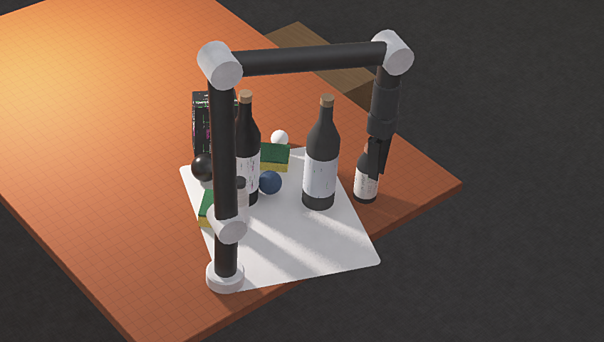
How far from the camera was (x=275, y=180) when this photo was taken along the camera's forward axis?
2568mm

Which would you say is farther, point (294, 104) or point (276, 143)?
point (294, 104)

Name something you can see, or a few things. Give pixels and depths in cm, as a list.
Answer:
- bottle (362, 183): 256.1 cm

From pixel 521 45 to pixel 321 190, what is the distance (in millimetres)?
2545

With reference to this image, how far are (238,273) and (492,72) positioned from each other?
257.4cm

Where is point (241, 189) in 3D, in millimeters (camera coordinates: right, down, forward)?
(-131, 40, 2416)

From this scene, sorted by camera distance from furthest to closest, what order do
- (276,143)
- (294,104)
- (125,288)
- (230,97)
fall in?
1. (294,104)
2. (276,143)
3. (125,288)
4. (230,97)

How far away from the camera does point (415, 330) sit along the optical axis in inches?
139.91

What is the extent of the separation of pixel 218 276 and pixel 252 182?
27.2cm

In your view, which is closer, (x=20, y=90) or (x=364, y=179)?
(x=364, y=179)

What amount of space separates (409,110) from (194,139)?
6.249 ft

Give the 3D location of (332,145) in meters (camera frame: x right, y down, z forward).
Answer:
(0.068, -0.056, 2.453)

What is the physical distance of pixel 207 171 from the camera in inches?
101.57

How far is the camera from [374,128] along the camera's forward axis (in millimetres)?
2267

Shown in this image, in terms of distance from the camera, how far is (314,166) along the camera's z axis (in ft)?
8.161

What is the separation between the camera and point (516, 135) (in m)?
4.351

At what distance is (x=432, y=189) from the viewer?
265.3 cm

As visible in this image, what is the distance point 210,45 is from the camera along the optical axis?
199.9 cm
